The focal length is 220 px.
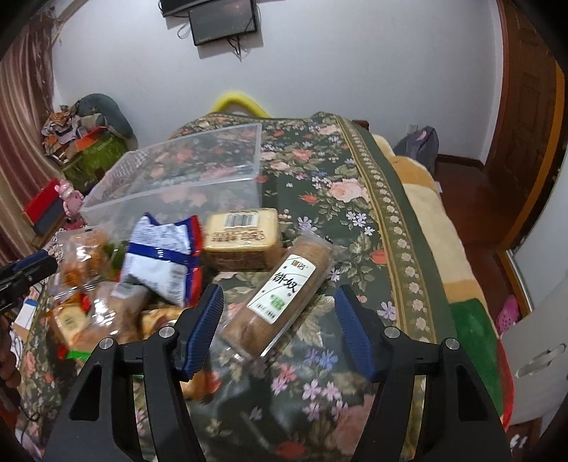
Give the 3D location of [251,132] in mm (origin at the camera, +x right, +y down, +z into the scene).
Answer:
(-39, -158, 309)

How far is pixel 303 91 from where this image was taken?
1.178 metres

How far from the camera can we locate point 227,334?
14.9cm

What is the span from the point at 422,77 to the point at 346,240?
5.251 feet

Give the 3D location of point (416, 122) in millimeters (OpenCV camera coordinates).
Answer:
(1025, -839, 1219)

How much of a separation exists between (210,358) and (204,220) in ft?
0.492

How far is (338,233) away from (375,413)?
0.687 ft

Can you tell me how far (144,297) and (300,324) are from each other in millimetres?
143

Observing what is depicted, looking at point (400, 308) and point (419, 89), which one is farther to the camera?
point (419, 89)

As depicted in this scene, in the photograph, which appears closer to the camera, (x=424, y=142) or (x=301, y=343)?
(x=301, y=343)

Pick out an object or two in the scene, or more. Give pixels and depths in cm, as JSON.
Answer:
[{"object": "floral bedspread", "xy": [355, 199], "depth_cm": 27.0}, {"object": "brown cracker sleeve", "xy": [280, 291], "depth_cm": 16.2}]

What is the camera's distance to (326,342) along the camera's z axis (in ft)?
0.525

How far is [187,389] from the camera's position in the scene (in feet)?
0.386

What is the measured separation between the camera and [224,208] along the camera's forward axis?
0.231 metres

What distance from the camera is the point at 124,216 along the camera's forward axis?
22.4 cm

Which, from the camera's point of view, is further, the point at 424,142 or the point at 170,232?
the point at 424,142

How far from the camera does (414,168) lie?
0.327 meters

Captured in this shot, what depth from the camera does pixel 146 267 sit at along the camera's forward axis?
17.1 centimetres
